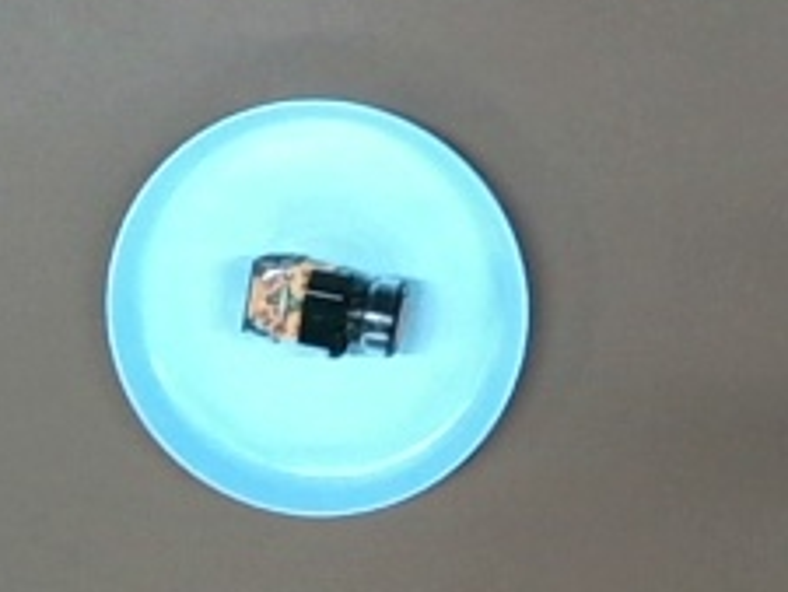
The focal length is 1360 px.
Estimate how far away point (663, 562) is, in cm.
63.0
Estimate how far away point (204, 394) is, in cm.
62.2
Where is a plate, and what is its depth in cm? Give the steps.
Pixel: (292, 429)
Edge pixels: (106, 310), (527, 310)
Span in the image = 527 - 106 = 421 px
Actual span ≈ 18.8 cm
Depth = focal length · actual span / span in the image = 1360 · 18.8 / 421 = 60.7 cm
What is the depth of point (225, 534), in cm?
63.1
